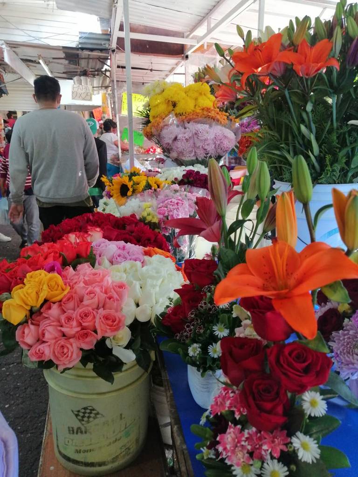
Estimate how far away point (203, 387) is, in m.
0.67
